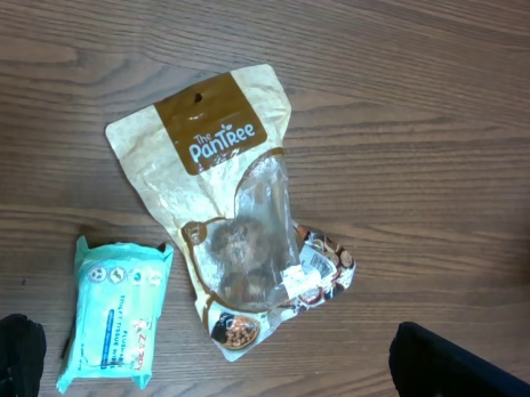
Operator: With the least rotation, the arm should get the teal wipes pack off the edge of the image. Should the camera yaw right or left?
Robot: right
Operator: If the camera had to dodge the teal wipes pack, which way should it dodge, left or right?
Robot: right
